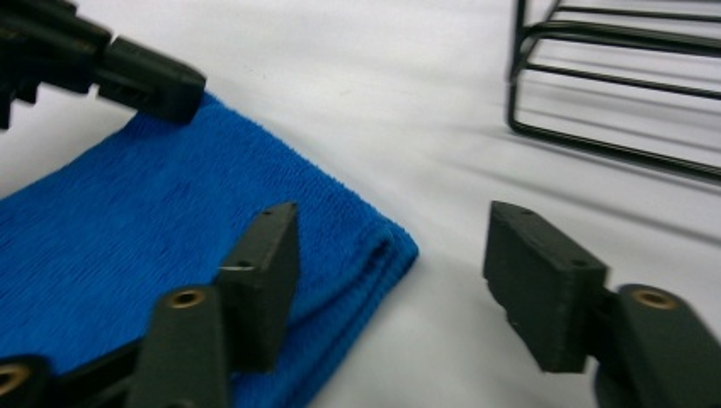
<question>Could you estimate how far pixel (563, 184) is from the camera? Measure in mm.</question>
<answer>Around 137 mm.</answer>
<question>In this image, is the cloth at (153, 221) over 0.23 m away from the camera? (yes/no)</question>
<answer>no</answer>
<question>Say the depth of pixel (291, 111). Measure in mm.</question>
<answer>Somewhere near 198 mm.</answer>
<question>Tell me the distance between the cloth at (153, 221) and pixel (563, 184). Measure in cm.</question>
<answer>My estimate is 16.7 cm.</answer>
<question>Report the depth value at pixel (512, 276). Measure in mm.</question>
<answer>Depth: 79 mm.</answer>
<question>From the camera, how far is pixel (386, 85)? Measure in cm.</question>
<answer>I'd estimate 19.2 cm.</answer>
